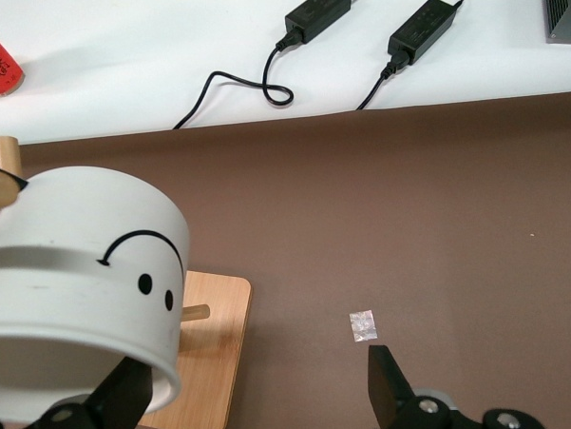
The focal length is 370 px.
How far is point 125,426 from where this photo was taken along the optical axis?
126mm

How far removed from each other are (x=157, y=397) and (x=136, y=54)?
1.976 ft

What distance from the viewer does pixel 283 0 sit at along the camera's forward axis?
0.63 meters

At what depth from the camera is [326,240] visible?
0.43 m

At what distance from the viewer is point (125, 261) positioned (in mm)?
143

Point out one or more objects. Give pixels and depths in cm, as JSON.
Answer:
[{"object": "small shiny scrap", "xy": [364, 324], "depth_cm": 39.0}]

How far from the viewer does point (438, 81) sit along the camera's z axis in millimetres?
528

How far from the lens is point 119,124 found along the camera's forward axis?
1.824 ft

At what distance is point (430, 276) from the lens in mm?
404

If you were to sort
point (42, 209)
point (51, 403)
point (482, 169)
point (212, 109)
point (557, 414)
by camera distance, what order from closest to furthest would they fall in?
point (42, 209)
point (51, 403)
point (557, 414)
point (482, 169)
point (212, 109)

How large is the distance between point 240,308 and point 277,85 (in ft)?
1.11

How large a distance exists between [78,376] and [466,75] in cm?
57.5

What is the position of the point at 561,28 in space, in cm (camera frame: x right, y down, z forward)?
(39.0, -26.3, 51.9)

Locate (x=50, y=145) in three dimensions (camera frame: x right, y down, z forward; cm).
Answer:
(-35.1, -10.4, 54.5)

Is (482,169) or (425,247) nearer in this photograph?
(425,247)

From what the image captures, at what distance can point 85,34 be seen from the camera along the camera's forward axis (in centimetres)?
65.1

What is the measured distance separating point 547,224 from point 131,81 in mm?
617

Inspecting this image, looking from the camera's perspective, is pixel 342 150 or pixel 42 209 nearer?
pixel 42 209
